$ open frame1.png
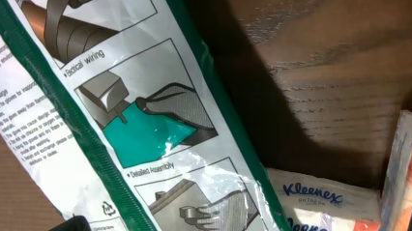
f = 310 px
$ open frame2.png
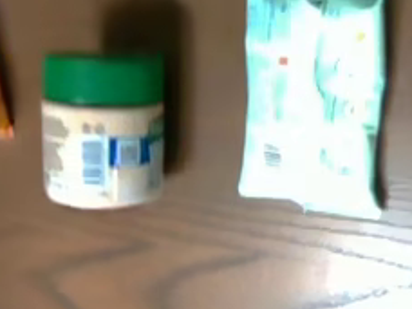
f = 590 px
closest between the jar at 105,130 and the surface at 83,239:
The jar at 105,130
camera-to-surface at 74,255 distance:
44.3 centimeters
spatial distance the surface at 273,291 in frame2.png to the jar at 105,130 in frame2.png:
14.1 centimeters
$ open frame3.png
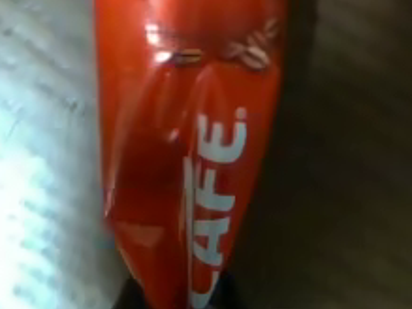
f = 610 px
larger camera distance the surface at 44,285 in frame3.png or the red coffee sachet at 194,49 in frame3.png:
The surface at 44,285 in frame3.png
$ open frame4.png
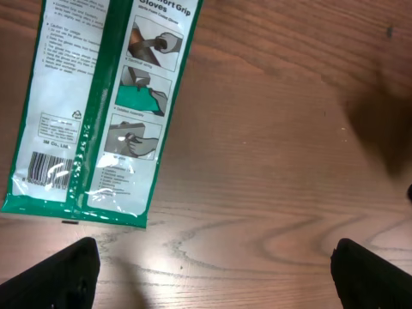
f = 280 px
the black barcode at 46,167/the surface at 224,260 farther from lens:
The surface at 224,260
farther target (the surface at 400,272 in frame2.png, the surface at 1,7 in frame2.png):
The surface at 1,7 in frame2.png
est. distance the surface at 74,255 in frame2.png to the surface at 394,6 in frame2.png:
28.3 centimeters
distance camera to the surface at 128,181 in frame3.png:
7.9 centimeters
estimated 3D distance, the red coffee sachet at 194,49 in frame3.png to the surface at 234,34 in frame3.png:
0.5 centimeters
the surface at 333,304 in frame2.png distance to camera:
34.6 centimeters
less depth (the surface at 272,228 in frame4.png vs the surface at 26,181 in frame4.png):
The surface at 26,181 in frame4.png
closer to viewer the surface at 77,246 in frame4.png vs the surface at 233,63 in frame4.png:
The surface at 77,246 in frame4.png
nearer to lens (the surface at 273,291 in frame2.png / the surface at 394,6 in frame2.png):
The surface at 394,6 in frame2.png
